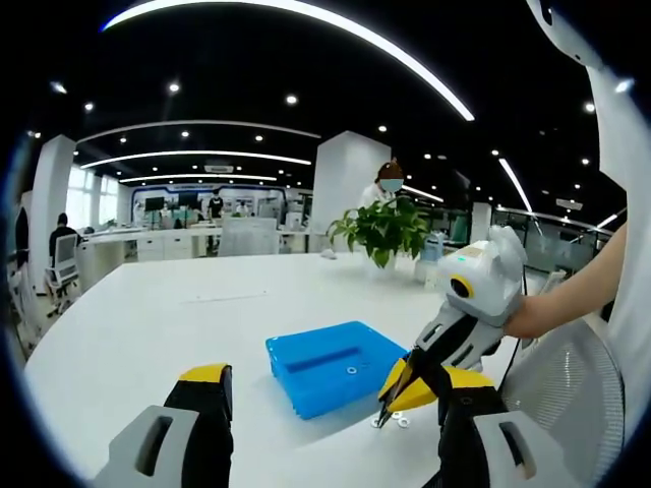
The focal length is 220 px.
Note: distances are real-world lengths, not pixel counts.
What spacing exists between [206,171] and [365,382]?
5.631 m

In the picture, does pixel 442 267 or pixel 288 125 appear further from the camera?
pixel 288 125

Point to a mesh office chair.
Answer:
(570,395)

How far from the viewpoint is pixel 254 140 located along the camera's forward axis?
366.3 centimetres

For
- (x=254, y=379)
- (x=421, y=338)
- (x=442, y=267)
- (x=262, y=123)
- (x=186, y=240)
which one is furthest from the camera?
(x=262, y=123)

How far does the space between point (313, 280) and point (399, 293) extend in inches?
11.99

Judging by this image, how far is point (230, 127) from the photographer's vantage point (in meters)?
2.958

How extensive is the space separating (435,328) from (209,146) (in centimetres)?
510.7

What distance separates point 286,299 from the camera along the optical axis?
1.875 ft

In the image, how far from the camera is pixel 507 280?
0.139 m

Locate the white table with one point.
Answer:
[152, 337]

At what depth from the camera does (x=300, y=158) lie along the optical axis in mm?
4507

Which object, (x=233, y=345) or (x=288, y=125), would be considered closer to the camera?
(x=233, y=345)

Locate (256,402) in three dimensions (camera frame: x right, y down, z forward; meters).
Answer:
(-0.102, 0.175, 0.219)

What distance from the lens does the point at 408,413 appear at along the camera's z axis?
216 millimetres

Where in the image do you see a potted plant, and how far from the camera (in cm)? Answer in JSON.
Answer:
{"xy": [382, 231], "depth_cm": 71.2}

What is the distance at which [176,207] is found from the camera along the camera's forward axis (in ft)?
12.881

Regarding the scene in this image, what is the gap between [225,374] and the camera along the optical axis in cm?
8.6

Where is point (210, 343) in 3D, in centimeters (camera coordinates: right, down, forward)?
(-22.9, 14.2, 32.0)

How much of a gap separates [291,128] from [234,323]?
12.413ft

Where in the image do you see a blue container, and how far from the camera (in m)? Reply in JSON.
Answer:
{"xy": [322, 376], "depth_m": 0.284}
